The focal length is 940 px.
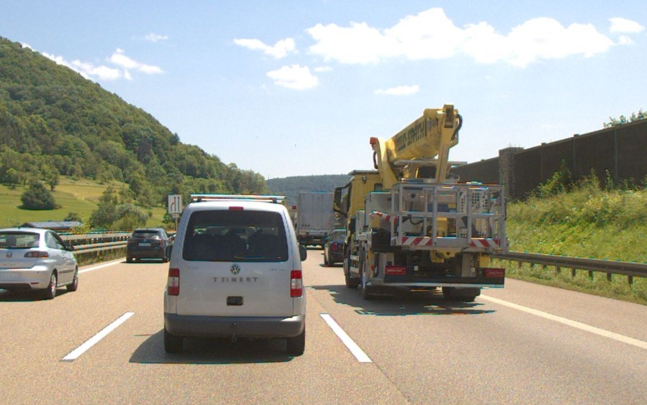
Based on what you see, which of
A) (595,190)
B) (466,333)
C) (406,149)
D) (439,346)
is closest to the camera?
(439,346)

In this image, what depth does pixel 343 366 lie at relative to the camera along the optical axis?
409 inches

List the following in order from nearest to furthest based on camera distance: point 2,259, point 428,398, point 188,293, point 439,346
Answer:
1. point 428,398
2. point 188,293
3. point 439,346
4. point 2,259

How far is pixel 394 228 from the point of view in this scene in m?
20.0

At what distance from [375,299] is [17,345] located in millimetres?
9790

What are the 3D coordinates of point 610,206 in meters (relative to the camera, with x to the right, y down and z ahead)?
(10.90, 0.17, 36.46)

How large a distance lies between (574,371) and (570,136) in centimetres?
3845

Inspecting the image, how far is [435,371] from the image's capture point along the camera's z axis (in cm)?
1016

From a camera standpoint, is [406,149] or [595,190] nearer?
[406,149]

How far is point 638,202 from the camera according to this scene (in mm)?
34068

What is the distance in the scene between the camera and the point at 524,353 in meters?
11.7

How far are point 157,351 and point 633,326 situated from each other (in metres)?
7.91

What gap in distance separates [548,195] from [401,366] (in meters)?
38.1

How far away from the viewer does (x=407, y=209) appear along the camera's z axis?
19.8m

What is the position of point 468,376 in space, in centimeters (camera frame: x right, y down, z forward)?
(150, 172, 977)

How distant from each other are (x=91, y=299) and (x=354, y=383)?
37.4 feet

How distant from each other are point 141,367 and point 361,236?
38.6ft

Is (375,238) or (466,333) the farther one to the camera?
(375,238)

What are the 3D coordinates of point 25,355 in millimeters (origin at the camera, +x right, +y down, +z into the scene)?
(-3517, 1726, 10834)

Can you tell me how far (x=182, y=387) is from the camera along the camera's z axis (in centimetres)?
886

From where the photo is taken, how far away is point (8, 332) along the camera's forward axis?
517 inches

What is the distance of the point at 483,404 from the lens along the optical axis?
8.22 metres

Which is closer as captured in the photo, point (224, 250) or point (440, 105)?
point (224, 250)
